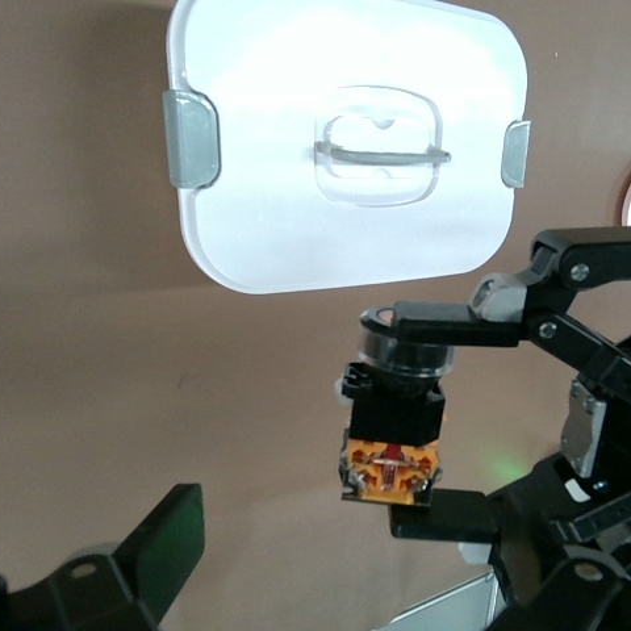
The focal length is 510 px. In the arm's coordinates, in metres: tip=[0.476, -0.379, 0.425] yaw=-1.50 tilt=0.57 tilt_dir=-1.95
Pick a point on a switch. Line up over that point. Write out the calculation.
Switch: pixel (392, 441)
Going straight down, the gripper lands at: (341, 499)
Gap right in the image ≈ 0.017 m
Gap up in the image ≈ 0.020 m
Image right, in the arm's axes = (cos(yaw), sin(yaw)) = (cos(-1.50), sin(-1.50)) = (0.071, -0.997)
Image up, in the arm's axes = (-sin(yaw), cos(yaw)) = (0.997, 0.071)
Move = gap right × image right + gap up × image up = 0.017 × (0.071, -0.997) + 0.020 × (0.997, 0.071) = (0.021, -0.016) m
New position = tip + move = (0.476, -0.379) + (0.021, -0.016) = (0.497, -0.395) m
Distance to move = √(0.021² + (-0.016)²) = 0.026 m
Lined up before moving (within 0.02 m)? 0.026 ≥ 0.02, so no
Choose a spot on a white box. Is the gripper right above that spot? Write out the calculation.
White box: pixel (355, 242)
Going straight down, the gripper lands at: (341, 499)
Gap right in the image ≈ 0.140 m
Gap up in the image ≈ 0.035 m
Image right, in the arm's axes = (cos(yaw), sin(yaw)) = (cos(-1.50), sin(-1.50)) = (0.071, -0.997)
Image up, in the arm's axes = (-sin(yaw), cos(yaw)) = (0.997, 0.071)
Move = gap right × image right + gap up × image up = 0.140 × (0.071, -0.997) + 0.035 × (0.997, 0.071) = (0.045, -0.137) m
New position = tip + move = (0.476, -0.379) + (0.045, -0.137) = (0.521, -0.516) m
Distance to move = √(0.045² + (-0.137)²) = 0.144 m
Lined up (within 0.02 m)? 0.144 ≥ 0.02, so no
